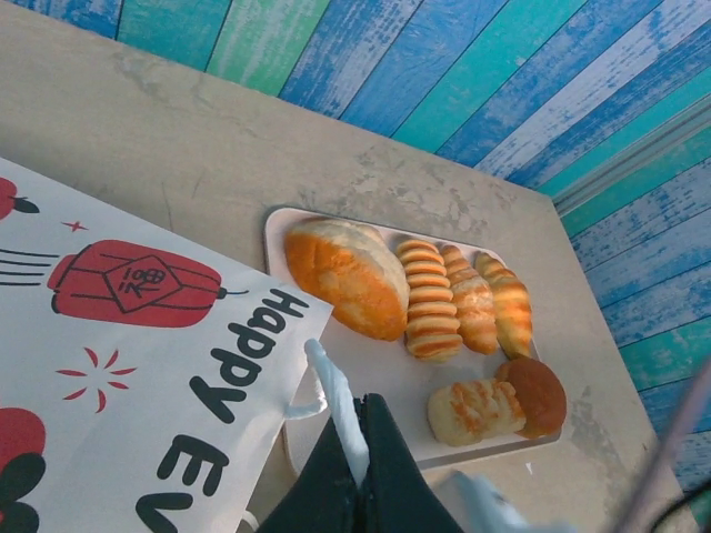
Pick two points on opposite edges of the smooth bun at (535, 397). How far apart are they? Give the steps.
Physical span ~ 8.7 cm
Opposite edges: (520, 359), (549, 433)
Apparent span = sqrt((549 - 520)**2 + (433 - 359)**2) = 79 px
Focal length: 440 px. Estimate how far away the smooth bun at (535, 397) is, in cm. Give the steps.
Depth = focal length * physical span / apparent span = 440 * 8.7 / 79 = 48.5 cm
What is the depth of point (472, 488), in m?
0.181
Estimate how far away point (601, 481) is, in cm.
55.2
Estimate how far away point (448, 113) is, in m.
0.654
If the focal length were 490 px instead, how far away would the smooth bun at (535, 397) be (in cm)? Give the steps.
Depth = focal length * physical span / apparent span = 490 * 8.7 / 79 = 54.0 cm
